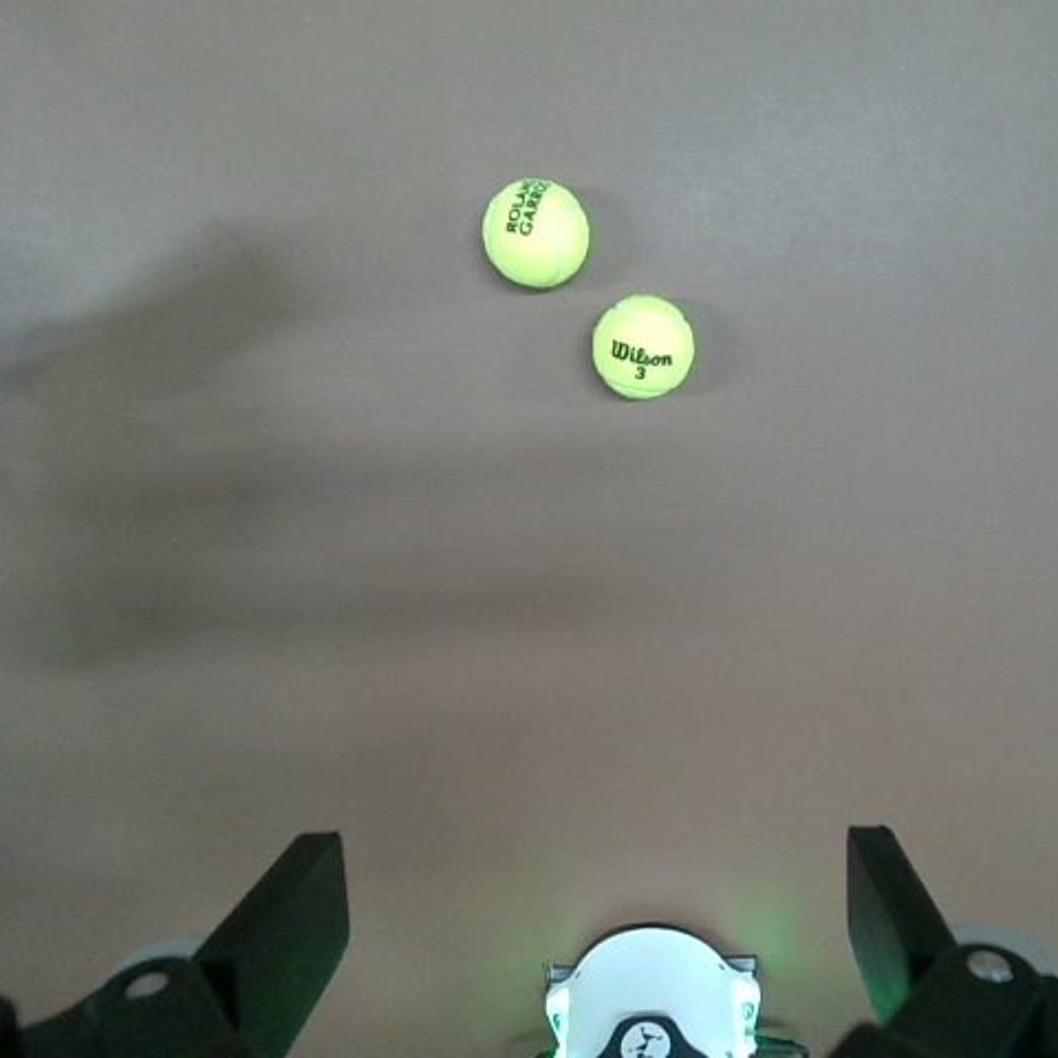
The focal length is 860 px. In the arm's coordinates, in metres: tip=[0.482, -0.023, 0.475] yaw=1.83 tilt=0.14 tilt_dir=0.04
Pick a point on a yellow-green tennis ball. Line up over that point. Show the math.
Yellow-green tennis ball: pixel (532, 225)
Spot straight below the gripper: (651, 450)
Error right in the picture ≈ -0.069 m
Error up in the picture ≈ 0.152 m
Picture right, in the arm's axes = (cos(yaw), sin(yaw)) = (cos(1.83), sin(1.83)) = (-0.256, 0.967)
Picture up, in the arm's axes = (-sin(yaw), cos(yaw)) = (-0.967, -0.256)
Move = error right × picture right + error up × picture up = -0.069 × (-0.256, 0.967) + 0.152 × (-0.967, -0.256) = (-0.129, -0.106) m
Target = tip + move = (0.482, -0.023) + (-0.129, -0.106) = (0.353, -0.129) m
Length of the move = √((-0.129)² + (-0.106)²) = 0.167 m
Lined up before moving (within 0.02 m)? 0.167 ≥ 0.02, so no
